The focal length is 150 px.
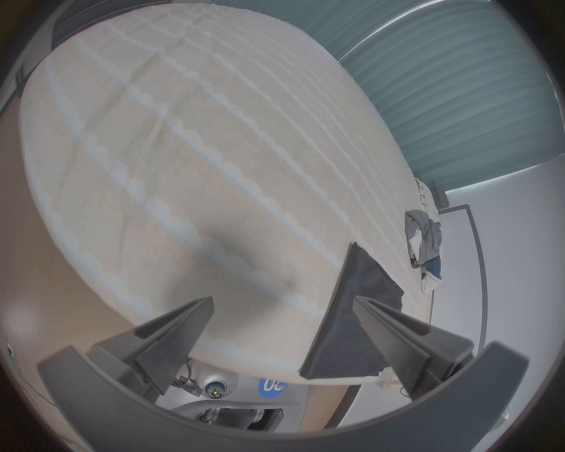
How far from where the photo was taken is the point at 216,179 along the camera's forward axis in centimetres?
14.2

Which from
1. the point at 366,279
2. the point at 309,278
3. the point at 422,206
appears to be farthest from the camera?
the point at 422,206

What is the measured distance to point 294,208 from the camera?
0.19m

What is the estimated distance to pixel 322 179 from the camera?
23.5 centimetres

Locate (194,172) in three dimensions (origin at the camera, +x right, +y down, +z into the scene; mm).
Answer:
(-84, -51, 130)

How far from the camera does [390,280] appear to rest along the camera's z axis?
0.31 m

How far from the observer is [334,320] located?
18.0cm

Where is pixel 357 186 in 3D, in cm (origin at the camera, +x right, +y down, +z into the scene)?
(16.3, -8.6, 30.3)

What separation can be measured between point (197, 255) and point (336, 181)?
0.24 metres

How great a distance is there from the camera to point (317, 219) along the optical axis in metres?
0.21

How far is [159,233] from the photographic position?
4.15 inches

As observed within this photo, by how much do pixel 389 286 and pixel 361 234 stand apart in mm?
156

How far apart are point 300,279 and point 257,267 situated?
0.192 ft

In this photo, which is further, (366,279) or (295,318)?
(366,279)

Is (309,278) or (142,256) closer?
(142,256)

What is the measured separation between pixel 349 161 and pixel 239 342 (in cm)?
36.5

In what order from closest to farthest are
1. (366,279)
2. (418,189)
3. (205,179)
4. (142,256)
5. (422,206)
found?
1. (142,256)
2. (205,179)
3. (366,279)
4. (422,206)
5. (418,189)

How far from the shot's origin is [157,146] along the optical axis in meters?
0.11

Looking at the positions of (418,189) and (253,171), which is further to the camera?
(418,189)

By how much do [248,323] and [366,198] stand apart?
1.092ft

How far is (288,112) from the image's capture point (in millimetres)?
224

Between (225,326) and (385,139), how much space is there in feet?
3.19

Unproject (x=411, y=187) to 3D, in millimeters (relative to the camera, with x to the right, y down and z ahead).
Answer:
(859, -255, 807)
